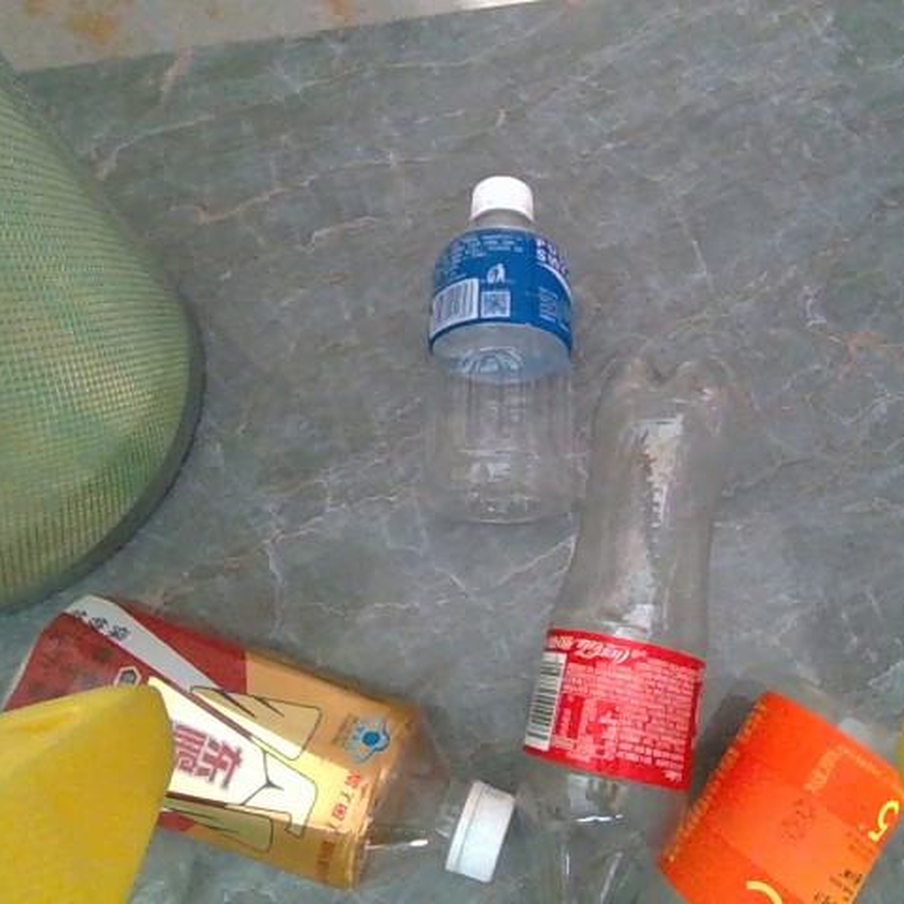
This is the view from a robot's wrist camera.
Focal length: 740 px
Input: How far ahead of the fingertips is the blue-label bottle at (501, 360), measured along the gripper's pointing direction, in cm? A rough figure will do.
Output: Around 22 cm to go.
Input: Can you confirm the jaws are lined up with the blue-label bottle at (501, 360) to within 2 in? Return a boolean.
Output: true
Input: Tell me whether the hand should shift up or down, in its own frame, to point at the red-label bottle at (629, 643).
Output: For pointing at the red-label bottle at (629, 643), the required vertical shift in the gripper frame is down.
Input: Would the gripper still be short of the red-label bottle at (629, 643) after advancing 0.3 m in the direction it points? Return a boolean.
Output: false
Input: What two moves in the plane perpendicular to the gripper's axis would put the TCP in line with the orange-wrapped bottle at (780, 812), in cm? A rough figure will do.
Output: It's 8 cm right and 14 cm down.
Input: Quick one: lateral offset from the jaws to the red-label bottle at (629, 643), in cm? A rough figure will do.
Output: It comes to 3 cm right.
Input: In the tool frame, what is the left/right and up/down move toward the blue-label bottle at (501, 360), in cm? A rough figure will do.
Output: It's 1 cm left and 3 cm down in the gripper's frame.
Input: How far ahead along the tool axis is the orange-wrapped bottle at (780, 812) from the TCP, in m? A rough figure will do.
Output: 0.10 m more.
